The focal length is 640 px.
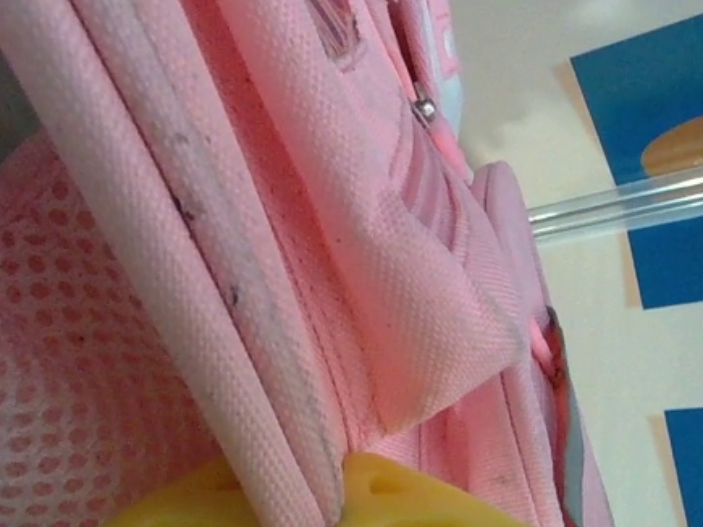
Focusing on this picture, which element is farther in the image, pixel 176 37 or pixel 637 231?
pixel 637 231

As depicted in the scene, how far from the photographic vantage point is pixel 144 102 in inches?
2.31

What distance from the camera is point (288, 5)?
80 millimetres

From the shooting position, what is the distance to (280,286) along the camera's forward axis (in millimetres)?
70

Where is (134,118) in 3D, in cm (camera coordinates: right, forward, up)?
(-2.1, 5.9, 1.4)

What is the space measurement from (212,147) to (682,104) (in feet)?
2.128

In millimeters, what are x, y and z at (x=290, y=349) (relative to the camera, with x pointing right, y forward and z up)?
(-7, 68, -9)

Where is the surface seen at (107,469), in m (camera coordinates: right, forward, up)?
(-0.033, 0.083, -0.028)

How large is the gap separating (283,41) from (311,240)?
0.027 metres

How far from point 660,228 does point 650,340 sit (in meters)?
0.131

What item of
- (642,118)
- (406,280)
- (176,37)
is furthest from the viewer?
(642,118)

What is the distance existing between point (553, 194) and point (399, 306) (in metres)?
0.711

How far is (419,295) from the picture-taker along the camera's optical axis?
9.5 cm

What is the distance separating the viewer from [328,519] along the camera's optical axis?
2.79 inches

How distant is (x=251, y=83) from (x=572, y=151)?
2.140ft

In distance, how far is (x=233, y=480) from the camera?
81 millimetres

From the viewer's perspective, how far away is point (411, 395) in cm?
9.9

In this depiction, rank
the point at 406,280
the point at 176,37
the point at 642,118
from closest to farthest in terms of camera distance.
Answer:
the point at 176,37 < the point at 406,280 < the point at 642,118

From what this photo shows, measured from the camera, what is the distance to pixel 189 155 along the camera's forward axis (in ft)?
0.201

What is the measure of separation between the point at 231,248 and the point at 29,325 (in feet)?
0.109

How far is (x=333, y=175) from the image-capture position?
86 mm

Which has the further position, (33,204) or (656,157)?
(656,157)

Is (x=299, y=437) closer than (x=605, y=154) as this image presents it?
Yes
